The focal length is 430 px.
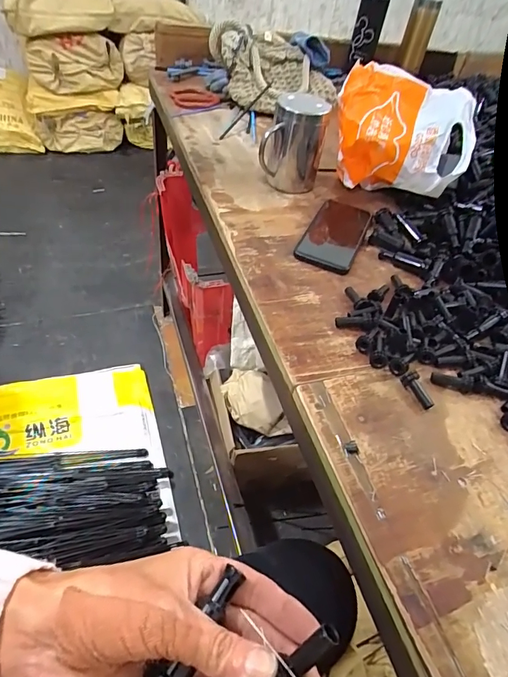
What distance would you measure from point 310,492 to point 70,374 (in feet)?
2.512

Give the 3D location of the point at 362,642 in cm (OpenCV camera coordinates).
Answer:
(21.9, 61.4, 85.8)

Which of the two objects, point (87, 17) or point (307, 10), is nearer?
point (87, 17)

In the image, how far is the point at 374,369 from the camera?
0.432 metres

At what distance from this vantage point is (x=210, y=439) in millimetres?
1001

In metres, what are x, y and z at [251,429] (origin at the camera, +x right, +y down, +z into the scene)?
(-0.007, 0.205, 0.956)

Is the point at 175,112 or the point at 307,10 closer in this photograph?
the point at 175,112

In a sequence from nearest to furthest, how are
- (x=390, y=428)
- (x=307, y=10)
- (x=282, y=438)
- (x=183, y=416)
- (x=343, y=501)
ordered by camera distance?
1. (x=343, y=501)
2. (x=390, y=428)
3. (x=282, y=438)
4. (x=183, y=416)
5. (x=307, y=10)

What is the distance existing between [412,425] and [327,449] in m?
0.089

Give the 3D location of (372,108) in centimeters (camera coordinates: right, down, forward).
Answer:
(16.8, -32.4, 60.0)

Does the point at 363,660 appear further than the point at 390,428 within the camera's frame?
Yes

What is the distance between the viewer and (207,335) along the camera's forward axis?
1.137 metres

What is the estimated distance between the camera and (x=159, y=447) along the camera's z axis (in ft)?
3.662

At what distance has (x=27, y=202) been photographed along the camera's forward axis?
1720mm

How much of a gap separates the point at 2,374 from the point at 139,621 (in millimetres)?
1225

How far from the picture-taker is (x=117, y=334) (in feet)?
4.499

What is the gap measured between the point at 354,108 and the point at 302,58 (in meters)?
0.393

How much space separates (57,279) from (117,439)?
72.2 centimetres

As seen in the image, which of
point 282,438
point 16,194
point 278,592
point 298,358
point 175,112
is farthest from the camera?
point 16,194

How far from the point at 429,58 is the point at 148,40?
1.276m

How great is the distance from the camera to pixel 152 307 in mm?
1449

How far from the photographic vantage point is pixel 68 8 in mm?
1722

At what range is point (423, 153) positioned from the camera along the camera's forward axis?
585mm
